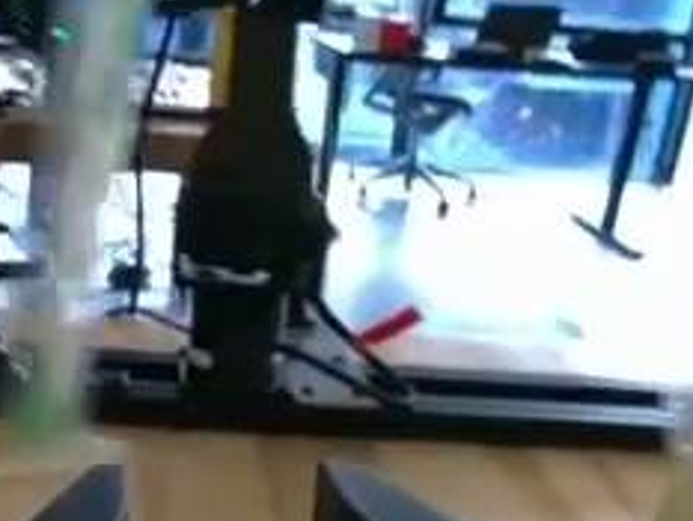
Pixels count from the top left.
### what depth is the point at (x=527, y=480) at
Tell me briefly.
The distance between the lens and the point at (x=527, y=480) is 561 mm.

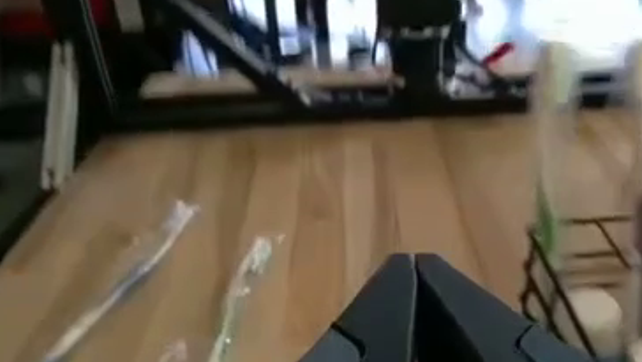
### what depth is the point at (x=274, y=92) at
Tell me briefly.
The distance between the lens and the point at (x=274, y=92) is 638 mm.

